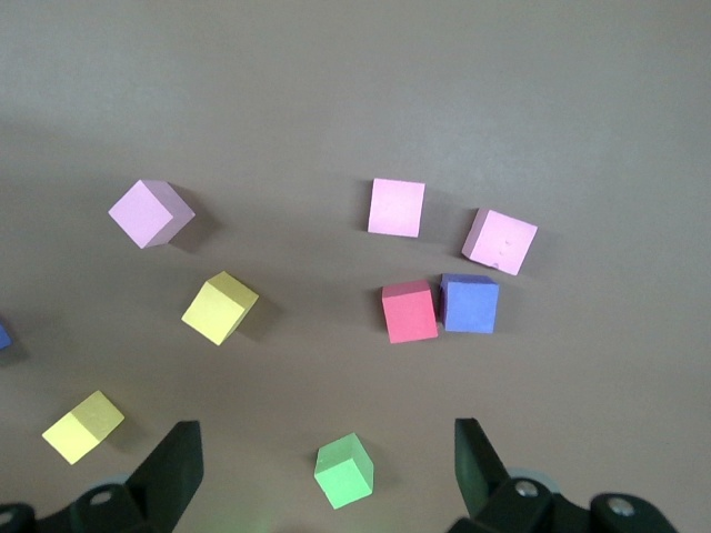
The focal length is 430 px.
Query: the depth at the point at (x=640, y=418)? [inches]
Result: 23.0 inches from the camera.
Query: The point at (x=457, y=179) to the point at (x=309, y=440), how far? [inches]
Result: Straight line: 16.7 inches.
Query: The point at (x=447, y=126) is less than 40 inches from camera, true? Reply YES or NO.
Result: YES
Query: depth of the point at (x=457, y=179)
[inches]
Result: Its depth is about 21.4 inches.
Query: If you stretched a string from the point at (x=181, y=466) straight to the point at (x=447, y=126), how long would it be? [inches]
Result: Estimated: 19.5 inches.
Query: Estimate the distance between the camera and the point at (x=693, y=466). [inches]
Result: 23.3 inches from the camera.
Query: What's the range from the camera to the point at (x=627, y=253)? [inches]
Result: Depth: 21.4 inches.
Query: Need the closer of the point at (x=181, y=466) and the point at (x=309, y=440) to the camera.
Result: It looks like the point at (x=181, y=466) is nearer.
